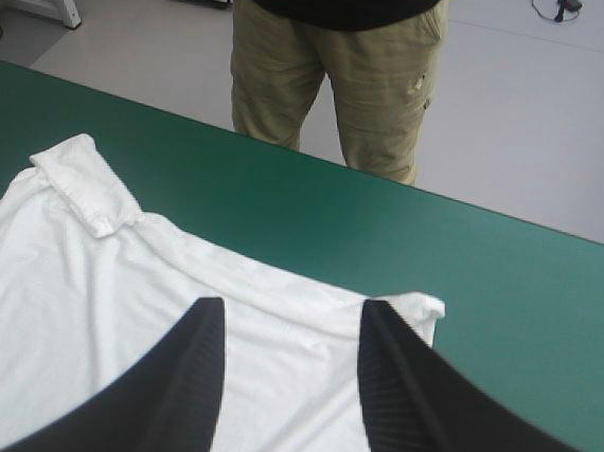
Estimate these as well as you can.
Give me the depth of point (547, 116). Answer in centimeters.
178 centimeters
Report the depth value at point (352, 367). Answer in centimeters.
54 centimeters
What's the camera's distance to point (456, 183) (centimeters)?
162 centimeters
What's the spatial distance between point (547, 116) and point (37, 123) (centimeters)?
160 centimeters
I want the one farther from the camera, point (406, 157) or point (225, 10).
point (225, 10)
